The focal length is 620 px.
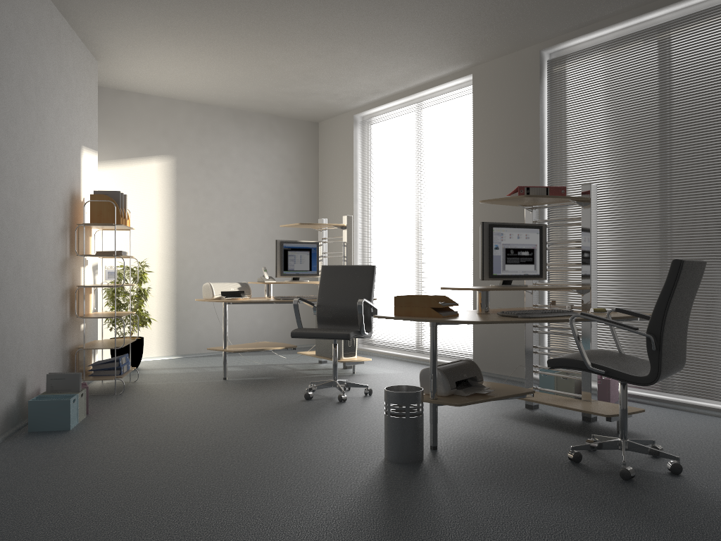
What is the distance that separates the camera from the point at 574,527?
7.93ft

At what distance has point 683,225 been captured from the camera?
4533 mm

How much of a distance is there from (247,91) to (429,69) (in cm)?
207

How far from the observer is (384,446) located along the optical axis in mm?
3528

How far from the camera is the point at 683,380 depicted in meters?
4.53

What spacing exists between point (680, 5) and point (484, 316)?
2.90m

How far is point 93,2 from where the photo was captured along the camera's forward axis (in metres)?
4.63

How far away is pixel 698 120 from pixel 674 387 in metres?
1.93

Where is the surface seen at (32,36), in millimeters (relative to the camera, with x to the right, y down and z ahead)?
(-2220, -1581, 4229)

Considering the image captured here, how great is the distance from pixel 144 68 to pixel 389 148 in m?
2.76

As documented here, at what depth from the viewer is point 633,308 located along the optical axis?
484cm

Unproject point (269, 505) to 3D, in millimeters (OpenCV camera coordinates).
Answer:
(-387, 995, 2647)

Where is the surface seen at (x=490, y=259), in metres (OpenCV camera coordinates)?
(0.83, -0.07, 3.99)

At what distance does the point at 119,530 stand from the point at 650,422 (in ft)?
10.8

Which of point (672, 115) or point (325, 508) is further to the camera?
point (672, 115)

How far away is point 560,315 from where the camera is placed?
140 inches

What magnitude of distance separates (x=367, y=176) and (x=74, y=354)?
13.2ft

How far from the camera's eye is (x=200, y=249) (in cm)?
739

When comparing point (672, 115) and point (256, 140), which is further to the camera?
point (256, 140)

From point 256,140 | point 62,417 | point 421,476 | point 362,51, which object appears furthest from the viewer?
point 256,140

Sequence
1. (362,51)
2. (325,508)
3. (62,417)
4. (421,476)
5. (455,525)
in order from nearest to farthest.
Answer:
(455,525), (325,508), (421,476), (62,417), (362,51)

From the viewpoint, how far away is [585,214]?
413 centimetres

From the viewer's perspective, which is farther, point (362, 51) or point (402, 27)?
point (362, 51)
